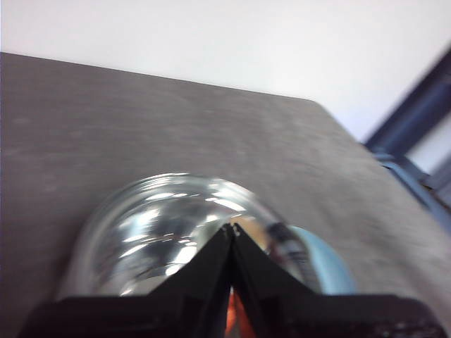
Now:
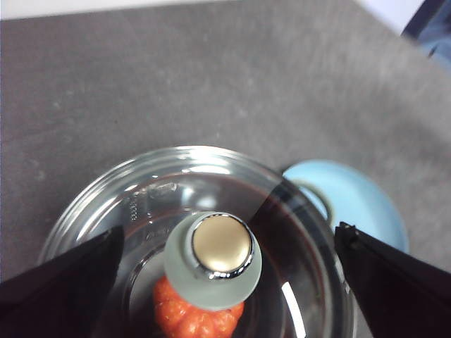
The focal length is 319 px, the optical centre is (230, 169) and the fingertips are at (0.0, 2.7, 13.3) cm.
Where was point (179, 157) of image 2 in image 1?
[206, 185]
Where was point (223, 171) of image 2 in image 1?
[236, 207]
